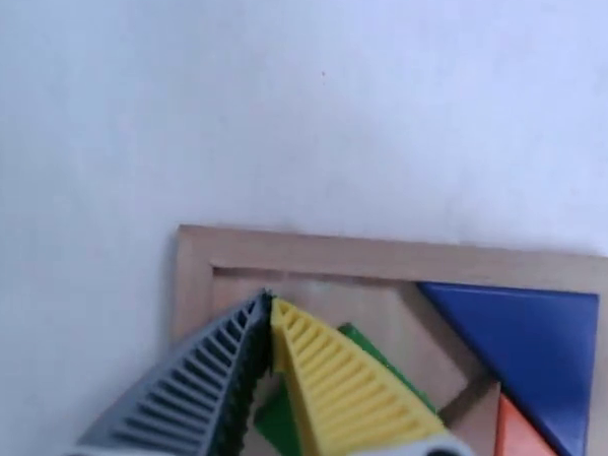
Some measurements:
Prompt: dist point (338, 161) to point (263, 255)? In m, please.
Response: about 0.033m

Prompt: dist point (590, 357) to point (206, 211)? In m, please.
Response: about 0.109m

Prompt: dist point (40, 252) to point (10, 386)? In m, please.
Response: about 0.036m

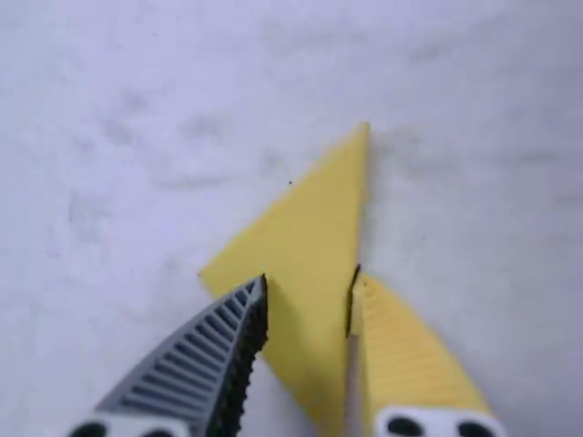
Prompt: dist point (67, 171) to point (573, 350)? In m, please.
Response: about 0.179m

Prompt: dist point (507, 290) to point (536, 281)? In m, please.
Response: about 0.008m

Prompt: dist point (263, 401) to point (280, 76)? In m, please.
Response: about 0.110m

